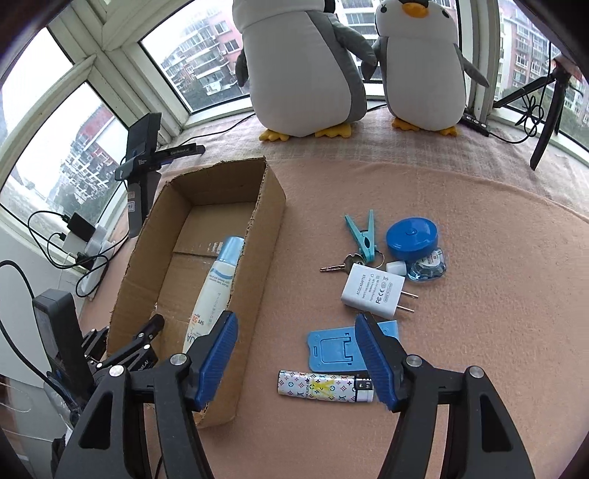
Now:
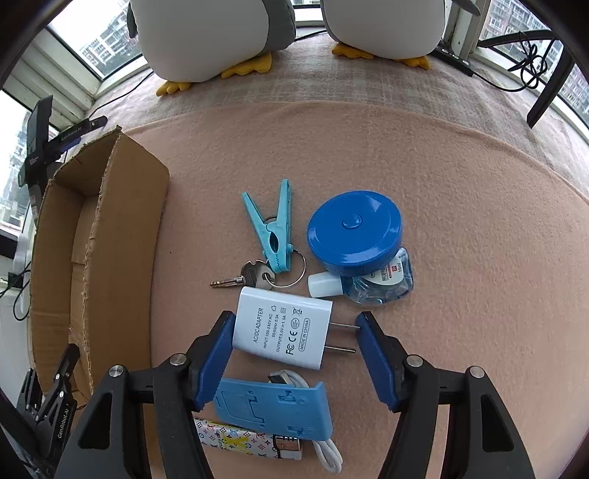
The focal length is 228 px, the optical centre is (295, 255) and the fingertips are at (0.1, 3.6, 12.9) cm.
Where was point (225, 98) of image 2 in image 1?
[321, 153]
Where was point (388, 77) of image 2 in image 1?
[429, 145]
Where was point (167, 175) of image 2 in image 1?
[285, 199]
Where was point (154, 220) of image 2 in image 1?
[278, 226]
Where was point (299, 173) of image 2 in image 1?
[378, 208]
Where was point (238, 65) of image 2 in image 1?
[327, 129]
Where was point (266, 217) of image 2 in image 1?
[360, 230]
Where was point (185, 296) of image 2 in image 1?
[298, 277]
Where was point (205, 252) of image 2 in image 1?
[317, 249]
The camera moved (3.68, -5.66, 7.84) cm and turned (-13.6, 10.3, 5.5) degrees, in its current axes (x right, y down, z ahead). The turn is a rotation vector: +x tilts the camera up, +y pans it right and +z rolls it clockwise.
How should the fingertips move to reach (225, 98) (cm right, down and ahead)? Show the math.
In image 1: (321, 153)
Lens distortion: too large to triangulate
Estimated depth ≈ 17.1 cm
Right of the camera ≈ -6.7 cm
Down from the camera ≈ -14.9 cm
Offset = (right, down, depth) − fingertips = (-6.7, -14.9, 17.1) − (0.1, 3.6, 12.9) = (-6.8, -18.5, 4.2) cm
Would closing now pinch that exact spot? no
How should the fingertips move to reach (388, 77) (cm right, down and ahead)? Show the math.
In image 1: (429, 145)
Lens distortion: too large to triangulate
Estimated depth ≈ 14.8 cm
Right of the camera ≈ 8.5 cm
Down from the camera ≈ -16.2 cm
Offset = (right, down, depth) − fingertips = (8.5, -16.2, 14.8) − (0.1, 3.6, 12.9) = (8.4, -19.8, 1.9) cm
Would closing now pinch that exact spot? no
